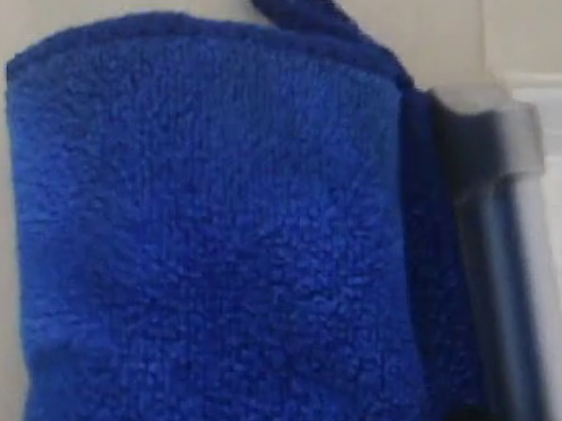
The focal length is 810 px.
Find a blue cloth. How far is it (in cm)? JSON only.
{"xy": [249, 346], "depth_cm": 11.2}
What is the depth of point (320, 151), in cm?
12.3
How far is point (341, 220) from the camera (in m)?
0.121
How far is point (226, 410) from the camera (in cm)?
10.9
